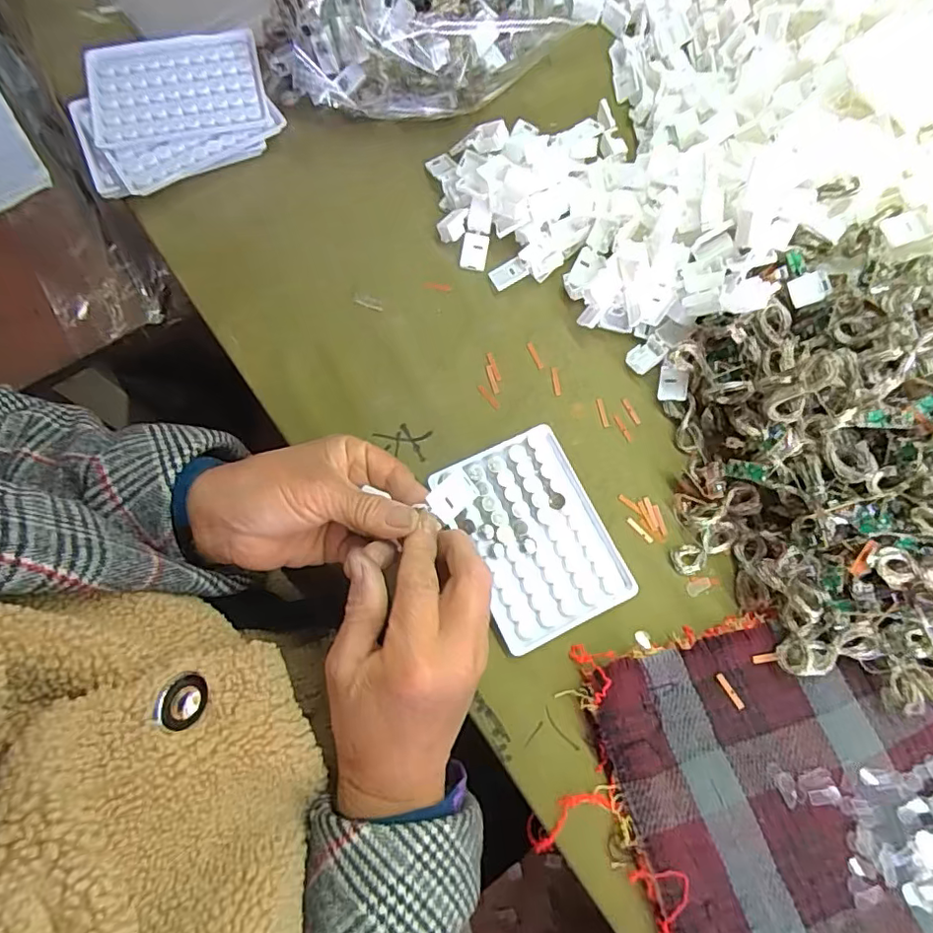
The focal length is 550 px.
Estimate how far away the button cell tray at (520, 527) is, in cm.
36.9
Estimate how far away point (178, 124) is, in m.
0.426
